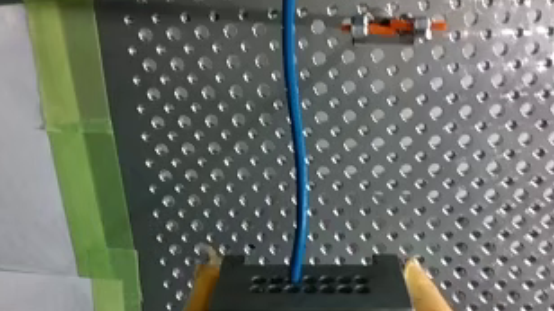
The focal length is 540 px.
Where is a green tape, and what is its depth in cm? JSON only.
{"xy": [62, 8], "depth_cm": 37.6}
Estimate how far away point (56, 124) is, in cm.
40.4
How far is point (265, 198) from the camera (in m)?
0.407
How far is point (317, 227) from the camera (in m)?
0.411
